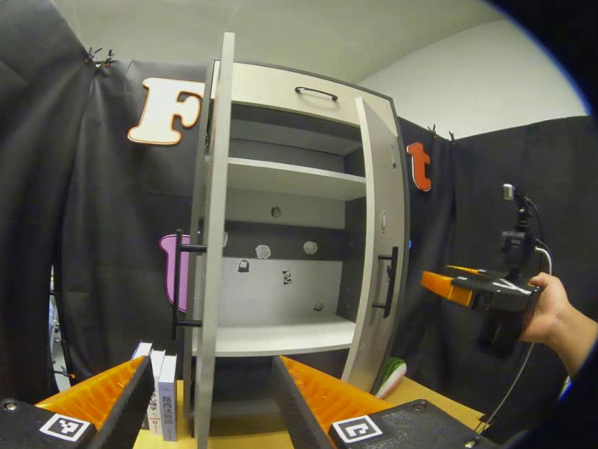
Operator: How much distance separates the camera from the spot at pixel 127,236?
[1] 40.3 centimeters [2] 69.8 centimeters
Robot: 2
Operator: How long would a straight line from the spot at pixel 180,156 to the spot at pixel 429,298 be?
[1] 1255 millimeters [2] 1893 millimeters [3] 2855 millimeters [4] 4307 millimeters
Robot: 1
